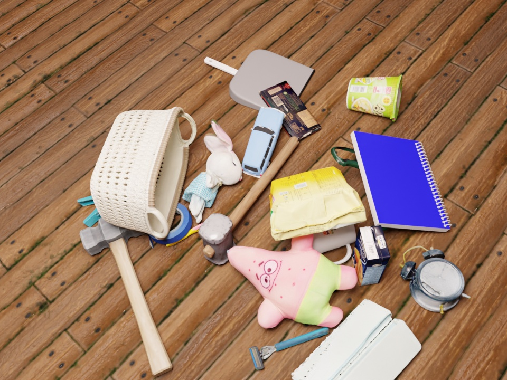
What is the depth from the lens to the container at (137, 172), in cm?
91.9
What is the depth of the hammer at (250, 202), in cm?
97.3
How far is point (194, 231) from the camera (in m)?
0.962
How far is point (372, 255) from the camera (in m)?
0.832
